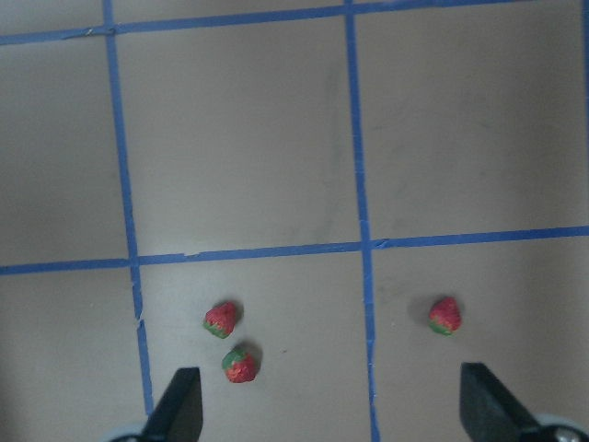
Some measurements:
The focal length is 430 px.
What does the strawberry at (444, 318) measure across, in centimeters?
Looks like 3.2 centimeters.
